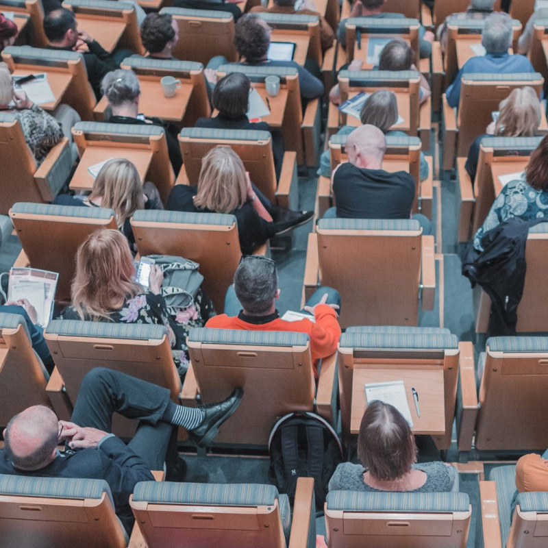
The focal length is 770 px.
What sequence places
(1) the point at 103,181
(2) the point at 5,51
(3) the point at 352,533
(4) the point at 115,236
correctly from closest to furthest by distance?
(3) the point at 352,533
(4) the point at 115,236
(1) the point at 103,181
(2) the point at 5,51

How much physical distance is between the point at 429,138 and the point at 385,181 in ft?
4.16

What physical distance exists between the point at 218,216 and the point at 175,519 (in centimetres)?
139

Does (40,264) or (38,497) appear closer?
(38,497)

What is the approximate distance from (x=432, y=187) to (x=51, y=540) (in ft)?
9.27

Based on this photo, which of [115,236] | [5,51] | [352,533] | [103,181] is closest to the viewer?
[352,533]

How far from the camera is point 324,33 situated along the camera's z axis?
559 cm

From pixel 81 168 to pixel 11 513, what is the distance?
6.76 ft

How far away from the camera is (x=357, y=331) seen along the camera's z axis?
3.22m

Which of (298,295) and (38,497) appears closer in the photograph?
(38,497)

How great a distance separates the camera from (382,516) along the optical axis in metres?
2.15

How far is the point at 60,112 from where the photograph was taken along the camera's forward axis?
468 centimetres

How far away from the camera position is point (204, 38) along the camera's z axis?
5.24 meters

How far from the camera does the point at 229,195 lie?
3623 millimetres

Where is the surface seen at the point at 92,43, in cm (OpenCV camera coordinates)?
(-120, -153, 510)

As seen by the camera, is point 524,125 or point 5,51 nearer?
point 524,125

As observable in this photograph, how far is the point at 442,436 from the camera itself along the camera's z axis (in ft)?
9.99

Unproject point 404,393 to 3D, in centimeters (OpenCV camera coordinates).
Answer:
(47, 43, 274)

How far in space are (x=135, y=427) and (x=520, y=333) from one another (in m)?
1.83

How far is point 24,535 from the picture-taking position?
2.39 meters

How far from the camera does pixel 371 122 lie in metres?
4.02

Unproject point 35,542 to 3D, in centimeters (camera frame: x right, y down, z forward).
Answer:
(-75, 84, 242)

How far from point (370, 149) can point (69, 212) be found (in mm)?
1415
